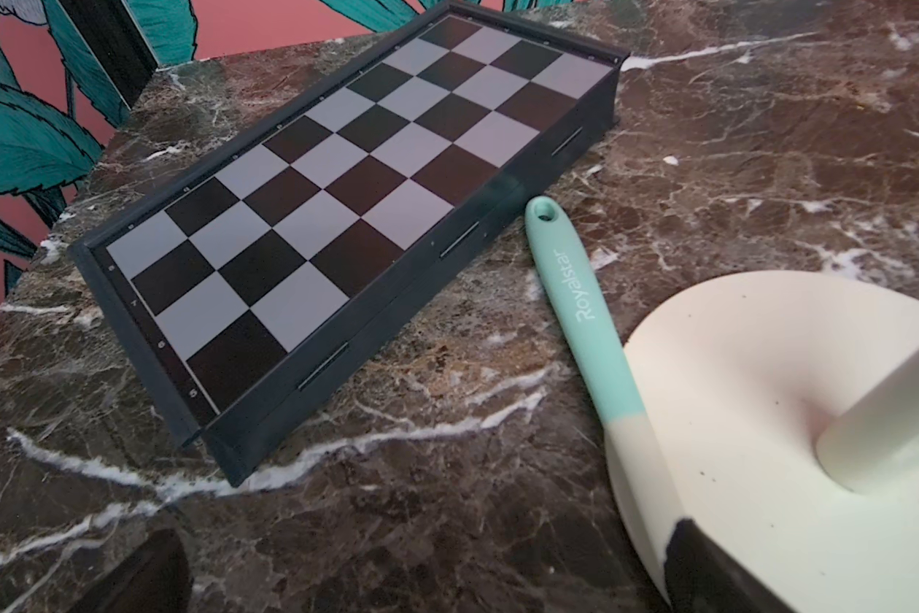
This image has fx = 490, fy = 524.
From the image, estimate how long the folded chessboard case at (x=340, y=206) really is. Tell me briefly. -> 24.6 cm.
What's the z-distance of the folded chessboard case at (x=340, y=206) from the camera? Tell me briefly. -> I'd estimate 20.8 cm.
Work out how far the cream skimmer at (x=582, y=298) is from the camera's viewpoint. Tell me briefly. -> Somewhere near 18.9 cm.
